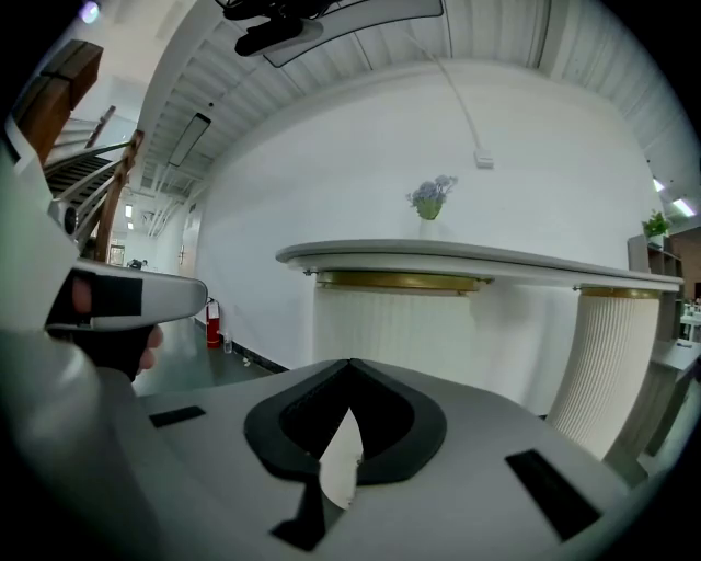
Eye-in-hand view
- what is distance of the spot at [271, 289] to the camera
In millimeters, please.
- 1087 millimeters
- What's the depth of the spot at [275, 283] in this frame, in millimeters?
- 1072 millimeters
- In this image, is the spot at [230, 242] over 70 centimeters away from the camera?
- yes
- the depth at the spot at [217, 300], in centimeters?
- 144 centimeters
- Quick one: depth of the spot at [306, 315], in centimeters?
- 95 centimeters
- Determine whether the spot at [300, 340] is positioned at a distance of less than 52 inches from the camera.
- yes
